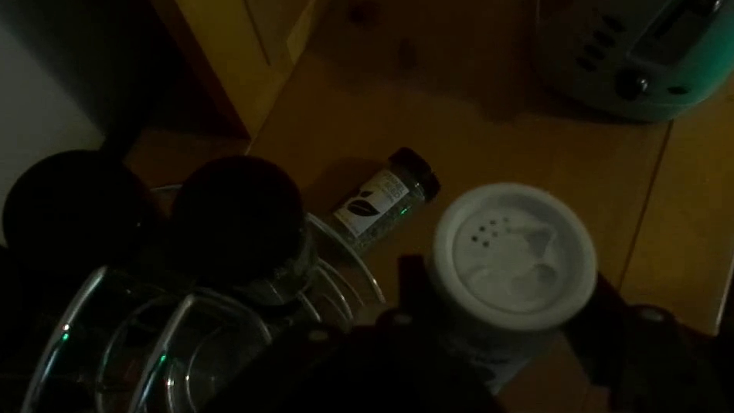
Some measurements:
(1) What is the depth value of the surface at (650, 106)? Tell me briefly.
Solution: Depth: 43.4 centimeters.
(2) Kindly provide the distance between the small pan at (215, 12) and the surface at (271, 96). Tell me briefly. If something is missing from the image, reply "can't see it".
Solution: can't see it
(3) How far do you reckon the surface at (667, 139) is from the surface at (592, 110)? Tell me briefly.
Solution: I'd say 6.7 centimeters.
